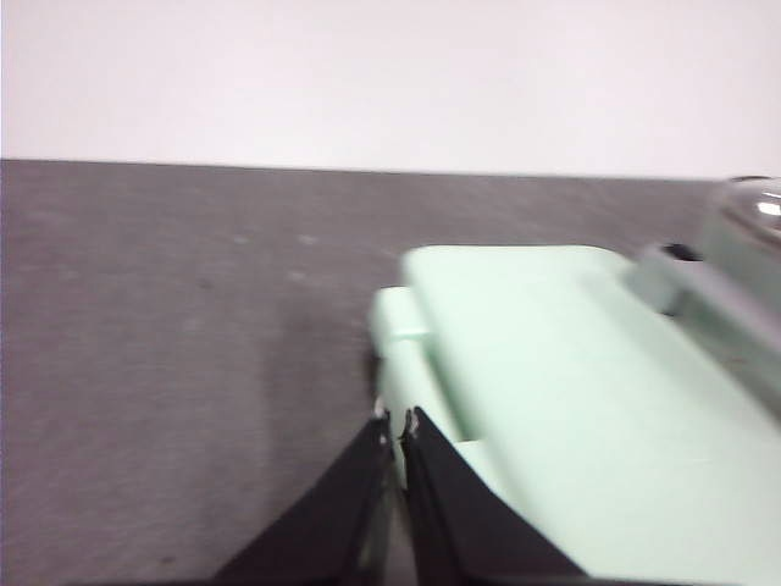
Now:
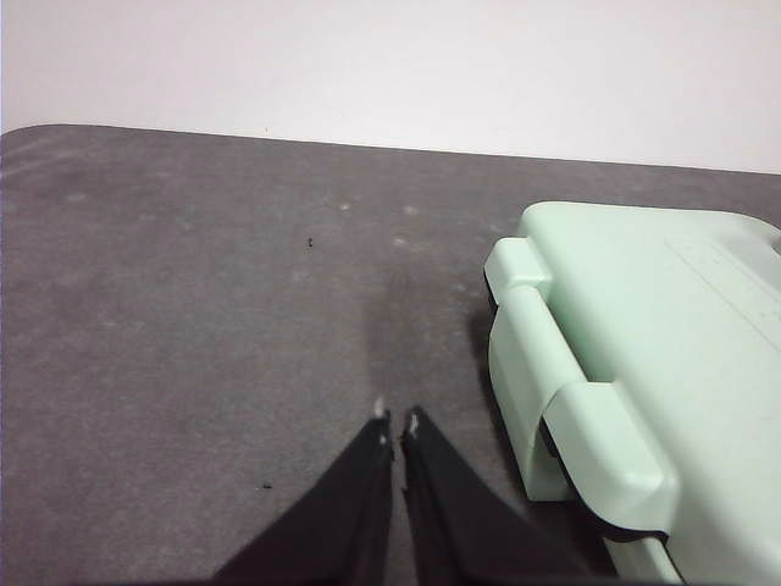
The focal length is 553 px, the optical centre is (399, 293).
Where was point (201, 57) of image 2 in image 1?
[76, 83]
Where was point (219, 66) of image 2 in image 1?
[96, 92]
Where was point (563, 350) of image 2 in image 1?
[439, 409]
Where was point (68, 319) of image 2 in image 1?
out of view
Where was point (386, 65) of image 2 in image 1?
[275, 87]
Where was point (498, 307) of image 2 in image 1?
[383, 359]
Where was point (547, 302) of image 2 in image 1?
[427, 355]
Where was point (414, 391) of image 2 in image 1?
[313, 440]
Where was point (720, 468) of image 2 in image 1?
[561, 523]
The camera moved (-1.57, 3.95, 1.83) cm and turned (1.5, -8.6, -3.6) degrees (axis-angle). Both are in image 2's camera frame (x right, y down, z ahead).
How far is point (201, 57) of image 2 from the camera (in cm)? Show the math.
Same point in image 1: (76, 83)
Lens distortion: small
With the camera's turn undone = (76, 83) rotated by (-1.5, 8.6, 3.6) degrees = (193, 97)
Disparity in y = 97 - 57 = 40 px
Pixels from centre = 97 - 293 = -196 px
Depth = (focal length * move down - pixels from centre * move ahead) / disparity = (553 * 3.95 - (-196) * 1.83) / 40 = (2184.35 - (-358.68)) / 40 = 2543.03 / 40 = 63.6 cm
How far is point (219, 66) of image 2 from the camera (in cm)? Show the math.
Same point in image 1: (96, 92)
Lens distortion: small
With the camera's turn undone = (96, 92) rotated by (-1.5, 8.6, 3.6) degrees = (210, 106)
Disparity in y = 106 - 66 = 40 px
Pixels from centre = 106 - 293 = -187 px
Depth = (focal length * move down - pixels from centre * move ahead) / disparity = (553 * 3.95 - (-187) * 1.83) / 40 = (2184.35 - (-342.21)) / 40 = 2526.56 / 40 = 63.2 cm
